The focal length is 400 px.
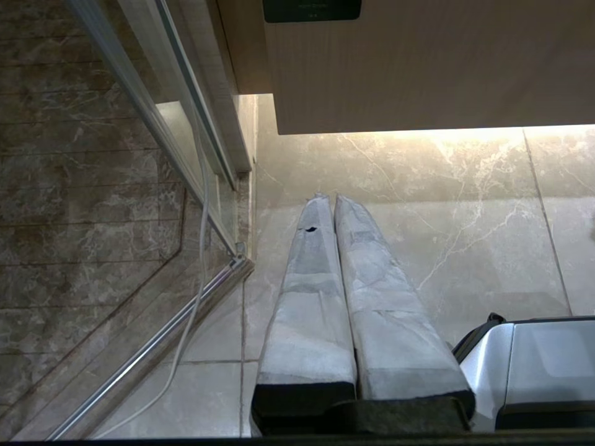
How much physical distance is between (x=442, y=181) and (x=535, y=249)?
21.2 cm

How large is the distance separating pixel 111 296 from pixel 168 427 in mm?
243

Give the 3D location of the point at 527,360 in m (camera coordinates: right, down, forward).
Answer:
(0.263, 0.159, 0.459)

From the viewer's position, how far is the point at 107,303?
2.274 ft

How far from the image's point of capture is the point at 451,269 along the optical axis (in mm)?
742

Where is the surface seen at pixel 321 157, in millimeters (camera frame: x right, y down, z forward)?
(46, -134, 834)

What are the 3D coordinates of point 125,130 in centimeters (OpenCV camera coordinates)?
(-36.0, -19.1, 83.1)

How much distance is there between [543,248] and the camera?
0.76 m

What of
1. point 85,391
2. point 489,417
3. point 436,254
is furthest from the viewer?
point 436,254

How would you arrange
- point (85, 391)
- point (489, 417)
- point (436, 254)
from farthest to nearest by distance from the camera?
point (436, 254) → point (85, 391) → point (489, 417)

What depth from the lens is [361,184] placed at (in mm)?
810

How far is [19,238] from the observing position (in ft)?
2.43

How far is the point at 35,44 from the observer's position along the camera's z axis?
36.01 inches

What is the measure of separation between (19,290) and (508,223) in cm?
90.8

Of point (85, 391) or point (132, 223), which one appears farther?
point (132, 223)

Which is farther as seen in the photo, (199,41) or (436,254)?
(436,254)

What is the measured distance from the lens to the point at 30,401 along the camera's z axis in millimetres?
637

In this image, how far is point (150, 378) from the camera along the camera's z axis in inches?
26.21

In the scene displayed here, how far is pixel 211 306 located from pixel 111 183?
324 mm

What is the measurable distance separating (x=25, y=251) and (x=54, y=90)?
36.8 centimetres

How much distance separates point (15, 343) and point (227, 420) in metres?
0.38

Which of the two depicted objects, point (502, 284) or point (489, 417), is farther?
point (502, 284)

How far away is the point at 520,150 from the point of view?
83.1 cm
